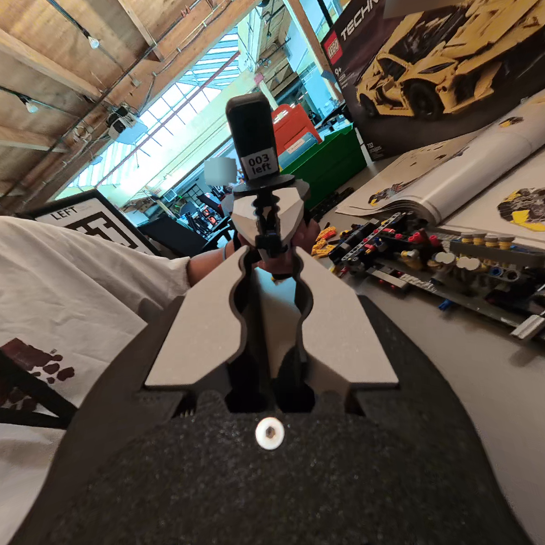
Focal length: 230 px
Distance from the surface at (11, 430) to the surface at (296, 406), in inches? Answer in JSON.
Answer: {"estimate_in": 9.8}
Distance from the surface at (114, 106) to the surface at (504, 452), in inches? Answer in JSON.
Answer: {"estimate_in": 230.8}
Distance from the surface at (164, 244) to the surface at (86, 211), in inches? Answer in JSON.
Answer: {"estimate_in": 25.6}
Distance from camera to the surface at (86, 211) minus distance to the surface at (11, 430): what is it, in inches? Answer in JSON.
Answer: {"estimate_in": 20.3}
i need the depth for the surface at (296, 406)
Answer in inches. Answer in JSON.
Answer: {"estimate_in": 7.6}
